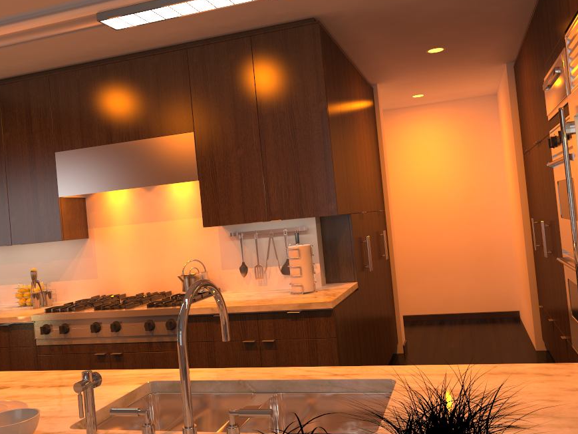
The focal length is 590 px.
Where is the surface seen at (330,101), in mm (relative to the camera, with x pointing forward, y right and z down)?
(3643, 255, -715)

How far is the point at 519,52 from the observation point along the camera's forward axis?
15.7ft

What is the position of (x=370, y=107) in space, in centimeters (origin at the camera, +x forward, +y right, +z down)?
(534, 73, -99)

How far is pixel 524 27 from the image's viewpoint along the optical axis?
14.0 feet

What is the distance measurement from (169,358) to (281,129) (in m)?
1.53

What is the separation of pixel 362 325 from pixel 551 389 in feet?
8.48

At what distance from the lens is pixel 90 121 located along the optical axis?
4016 millimetres

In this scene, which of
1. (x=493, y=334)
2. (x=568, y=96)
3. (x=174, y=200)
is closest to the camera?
(x=568, y=96)

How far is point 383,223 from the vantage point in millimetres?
5454

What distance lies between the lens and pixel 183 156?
3.82 metres

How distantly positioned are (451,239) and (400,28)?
143 inches

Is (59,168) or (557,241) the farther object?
(59,168)

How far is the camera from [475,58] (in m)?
5.04

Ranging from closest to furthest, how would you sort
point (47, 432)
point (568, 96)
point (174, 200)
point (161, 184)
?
point (47, 432) < point (568, 96) < point (161, 184) < point (174, 200)

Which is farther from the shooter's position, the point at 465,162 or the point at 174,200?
the point at 465,162

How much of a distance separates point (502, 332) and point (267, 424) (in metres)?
5.10

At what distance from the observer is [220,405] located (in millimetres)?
1780

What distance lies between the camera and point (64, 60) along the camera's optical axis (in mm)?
3957

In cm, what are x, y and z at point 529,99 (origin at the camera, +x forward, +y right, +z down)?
(446, 181, -89)

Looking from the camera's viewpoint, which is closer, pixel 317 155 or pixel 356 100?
pixel 317 155

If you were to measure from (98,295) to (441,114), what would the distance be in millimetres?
4578

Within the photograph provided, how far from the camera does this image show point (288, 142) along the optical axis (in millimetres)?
3617

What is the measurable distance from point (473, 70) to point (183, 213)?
122 inches
